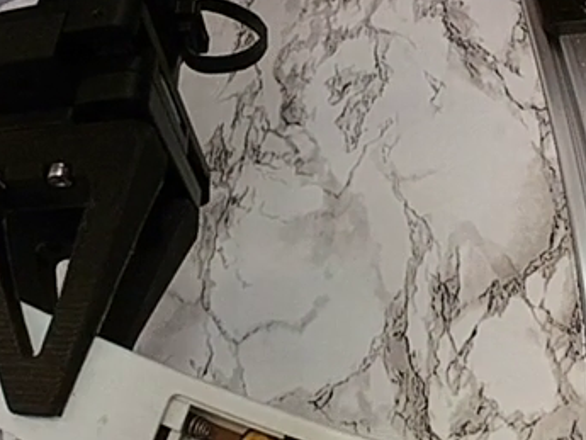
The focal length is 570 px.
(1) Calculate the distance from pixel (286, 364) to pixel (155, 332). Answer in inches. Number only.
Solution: 3.4
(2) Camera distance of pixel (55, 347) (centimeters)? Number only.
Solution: 13.5
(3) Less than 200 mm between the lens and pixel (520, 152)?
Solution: no
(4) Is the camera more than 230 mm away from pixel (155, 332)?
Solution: yes
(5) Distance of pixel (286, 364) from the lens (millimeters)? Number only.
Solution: 287
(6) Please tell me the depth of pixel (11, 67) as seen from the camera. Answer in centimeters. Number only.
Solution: 13.4
